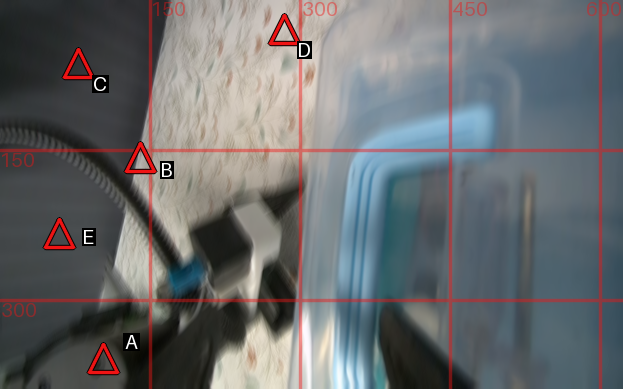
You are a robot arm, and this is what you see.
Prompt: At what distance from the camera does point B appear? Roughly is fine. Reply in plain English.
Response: The distance from the camera to point B is 0.56 m.

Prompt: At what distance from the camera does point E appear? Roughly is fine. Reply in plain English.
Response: The distance from the camera to point E comes out to 0.53 m.

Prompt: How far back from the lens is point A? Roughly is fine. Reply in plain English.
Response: The camera depth at point A is 0.12 m.

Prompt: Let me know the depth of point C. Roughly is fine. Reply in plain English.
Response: Seen from the camera, point C lies at a depth of 0.49 m.

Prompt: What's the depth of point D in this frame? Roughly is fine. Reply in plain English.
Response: Looking through the camera, point D is about 0.31 m away.

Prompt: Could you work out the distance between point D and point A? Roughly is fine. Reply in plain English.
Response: The distance from point D to point A is 0.37 m.

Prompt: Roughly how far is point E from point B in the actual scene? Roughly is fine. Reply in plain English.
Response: In the real scene, point E and point B are separated by 0.25 m, point to point.

